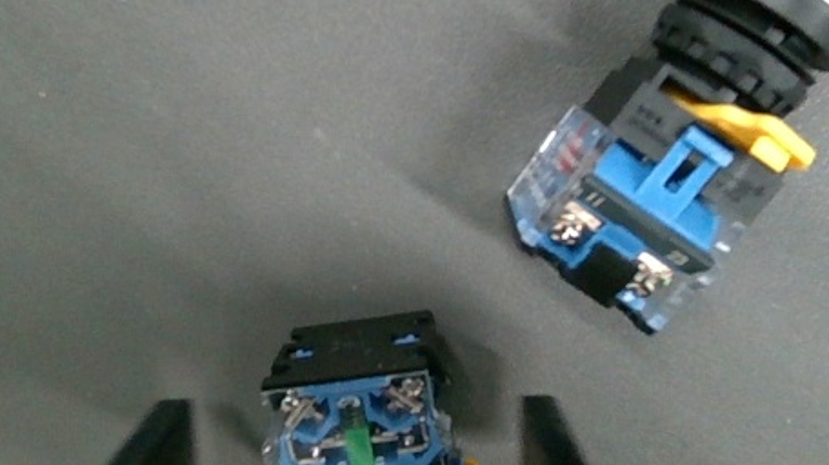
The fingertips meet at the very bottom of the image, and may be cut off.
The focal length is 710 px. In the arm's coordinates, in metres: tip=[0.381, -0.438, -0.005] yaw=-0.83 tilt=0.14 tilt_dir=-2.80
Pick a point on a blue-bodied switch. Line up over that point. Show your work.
Blue-bodied switch: at (359, 436)
Where the gripper would land: (359, 455)
Gap right in the picture: about 0.004 m
Gap up in the picture: about 0.021 m
Picture right, in the arm's axes = (cos(yaw), sin(yaw)) = (cos(-0.83), sin(-0.83)) = (0.675, -0.738)
Picture up, in the arm's axes = (-sin(yaw), cos(yaw)) = (0.738, 0.675)
Move = gap right * picture right + gap up * picture up = 0.004 * (0.675, -0.738) + 0.021 * (0.738, 0.675) = (0.018, 0.011) m
Goal = tip + move = (0.381, -0.438) + (0.018, 0.011) = (0.399, -0.427) m
Distance to move = sqrt(0.018^2 + 0.011^2) = 0.021 m
Lined up to begin with (within 0.02 m)? 0.021 >= 0.02, so no
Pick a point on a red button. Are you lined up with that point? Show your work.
Red button: at (724, 89)
Where the gripper would land: (359, 455)
Gap right in the picture: about 0.067 m
Gap up in the picture: about 0.087 m
Picture right, in the arm's axes = (cos(yaw), sin(yaw)) = (cos(-0.83), sin(-0.83)) = (0.675, -0.738)
Picture up, in the arm's axes = (-sin(yaw), cos(yaw)) = (0.738, 0.675)
Move = gap right * picture right + gap up * picture up = 0.067 * (0.675, -0.738) + 0.087 * (0.738, 0.675) = (0.109, 0.009) m
Goal = tip + move = (0.381, -0.438) + (0.109, 0.009) = (0.490, -0.429) m
Distance to move = sqrt(0.109^2 + 0.009^2) = 0.109 m
Lined up (within 0.02 m)? 0.109 >= 0.02, so no
